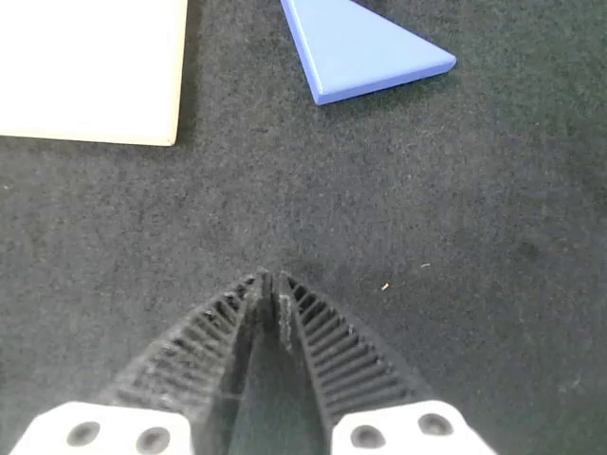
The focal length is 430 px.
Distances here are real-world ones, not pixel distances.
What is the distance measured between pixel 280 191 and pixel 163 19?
0.070 meters

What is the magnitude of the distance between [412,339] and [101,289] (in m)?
0.104

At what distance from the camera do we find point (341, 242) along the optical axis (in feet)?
0.476

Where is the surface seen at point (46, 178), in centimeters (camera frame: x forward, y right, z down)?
(14.6, -8.5, -1.4)

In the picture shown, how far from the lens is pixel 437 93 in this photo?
0.150 metres

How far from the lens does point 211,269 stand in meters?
0.144

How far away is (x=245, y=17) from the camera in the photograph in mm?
153

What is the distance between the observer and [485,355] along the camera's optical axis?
0.466ft

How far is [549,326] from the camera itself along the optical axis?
0.470ft

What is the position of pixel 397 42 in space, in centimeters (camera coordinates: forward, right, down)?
(14.2, 3.3, -5.9)

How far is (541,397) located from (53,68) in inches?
7.70

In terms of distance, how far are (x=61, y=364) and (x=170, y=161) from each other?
7.5 centimetres

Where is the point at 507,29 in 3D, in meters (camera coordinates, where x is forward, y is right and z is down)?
(0.153, 0.074, -0.067)

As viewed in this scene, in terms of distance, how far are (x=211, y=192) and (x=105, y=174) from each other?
1.42 inches

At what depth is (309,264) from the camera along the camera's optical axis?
0.473 ft

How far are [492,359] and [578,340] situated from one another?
1.16 inches

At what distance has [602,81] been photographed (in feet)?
0.496

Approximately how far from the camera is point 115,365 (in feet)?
0.461
